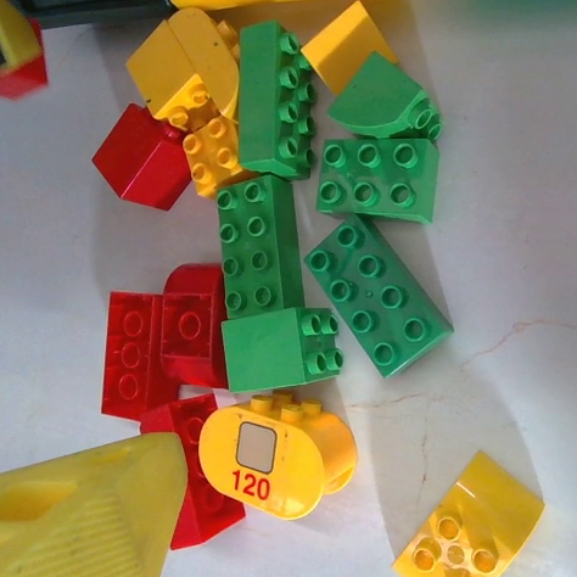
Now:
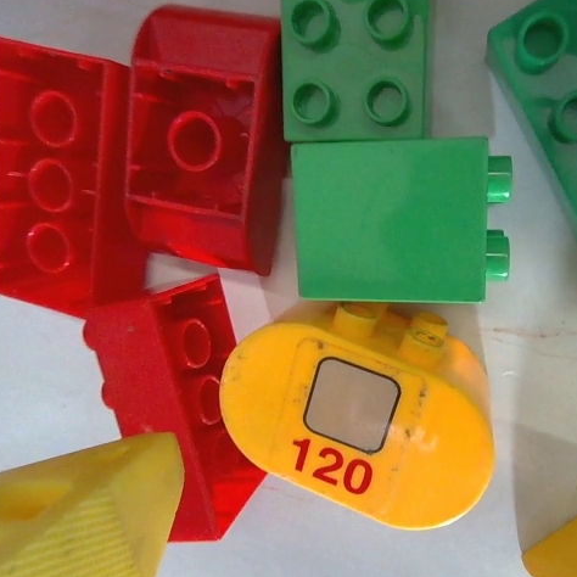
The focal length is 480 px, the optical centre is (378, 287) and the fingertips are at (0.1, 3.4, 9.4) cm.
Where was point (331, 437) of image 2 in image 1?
[249, 467]
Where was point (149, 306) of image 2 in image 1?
[167, 408]
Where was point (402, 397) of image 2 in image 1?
[278, 439]
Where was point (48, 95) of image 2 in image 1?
[131, 313]
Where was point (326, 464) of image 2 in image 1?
[248, 483]
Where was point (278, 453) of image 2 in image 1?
[226, 481]
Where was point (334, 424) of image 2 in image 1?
[250, 459]
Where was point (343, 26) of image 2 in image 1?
[244, 266]
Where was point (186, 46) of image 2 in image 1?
[185, 283]
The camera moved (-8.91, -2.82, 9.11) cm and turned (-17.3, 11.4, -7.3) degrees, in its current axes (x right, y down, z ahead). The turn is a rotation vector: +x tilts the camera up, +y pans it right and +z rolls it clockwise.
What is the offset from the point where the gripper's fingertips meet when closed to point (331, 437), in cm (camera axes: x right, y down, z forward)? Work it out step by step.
Same point in image 1: (249, 467)
Lens distortion: small
With the camera's turn undone = (249, 467) rotated by (17.3, -11.4, 7.3) degrees = (137, 298)
Disparity in x = 137 - 331 = -194 px
Pixels from centre = 137 - 378 = -241 px
Depth = (focal length · move right - pixels from centre · move ahead) / disparity = (480 · (-8.91) - (-241) · 9.11) / (-194) = (-4276.8 - (-2195.51)) / (-194) = -2081.29 / (-194) = 10.7 cm
Right of the camera = (x - centre x) · depth / focal length = (331 - 378) · 10.7 / 480 = -1.0 cm
Down from the camera = (y - centre y) · depth / focal length = (437 - 287) · 10.7 / 480 = 3.3 cm
From the fingertips = (right, down, depth) - fingertips = (-1.0, 3.3, 10.7) - (0.1, 3.4, 9.4) = (-1.1, -0.1, 1.3) cm
Would closing now pinch that exact spot? maybe
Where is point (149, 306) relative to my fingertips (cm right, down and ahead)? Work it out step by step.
Same point in image 1: (167, 408)
Lens distortion: small
With the camera's turn undone = (167, 408) rotated by (17.3, -11.4, 7.3) degrees = (41, 229)
Disparity in x = 41 - 149 = -108 px
Pixels from centre = 41 - 378 = -337 px
Depth = (focal length · move right - pixels from centre · move ahead) / disparity = (480 · (-8.91) - (-337) · 9.11) / (-108) = (-4276.8 - (-3070.07)) / (-108) = -1206.73 / (-108) = 11.2 cm
Right of the camera = (x - centre x) · depth / focal length = (149 - 378) · 11.2 / 480 = -5.3 cm
Down from the camera = (y - centre y) · depth / focal length = (306 - 287) · 11.2 / 480 = 0.4 cm
From the fingertips = (right, down, depth) - fingertips = (-5.3, 0.4, 11.2) - (0.1, 3.4, 9.4) = (-5.4, -3.0, 1.8) cm
Would closing now pinch that exact spot? no
